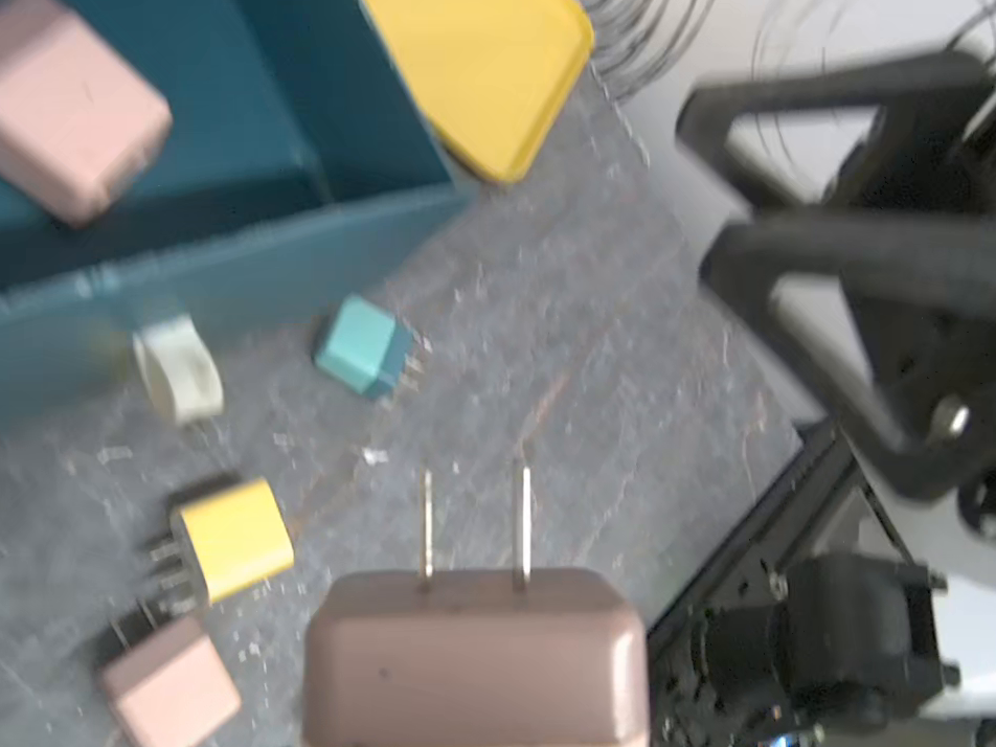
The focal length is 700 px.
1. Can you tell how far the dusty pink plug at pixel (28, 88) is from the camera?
18.1 cm
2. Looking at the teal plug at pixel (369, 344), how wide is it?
5.0 cm
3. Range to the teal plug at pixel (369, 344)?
40.1 cm
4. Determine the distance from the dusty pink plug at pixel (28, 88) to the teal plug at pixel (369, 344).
23.2 cm
